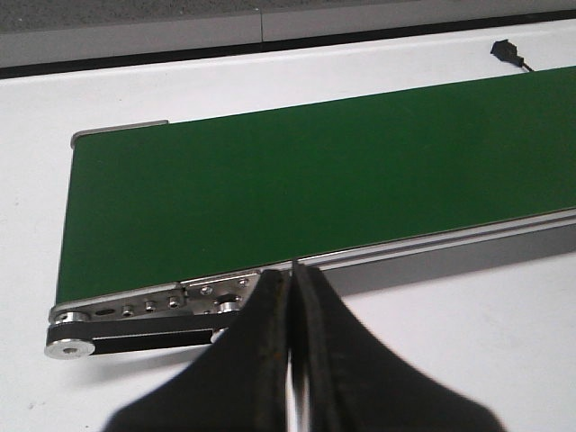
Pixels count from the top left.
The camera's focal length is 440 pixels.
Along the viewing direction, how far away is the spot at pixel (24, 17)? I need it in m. 0.472
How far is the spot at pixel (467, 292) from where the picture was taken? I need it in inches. 14.0
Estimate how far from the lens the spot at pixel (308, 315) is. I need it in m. 0.092
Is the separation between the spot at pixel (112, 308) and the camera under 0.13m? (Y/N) N
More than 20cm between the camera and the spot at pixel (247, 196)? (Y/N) Y
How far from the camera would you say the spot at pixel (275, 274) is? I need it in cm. 11.3
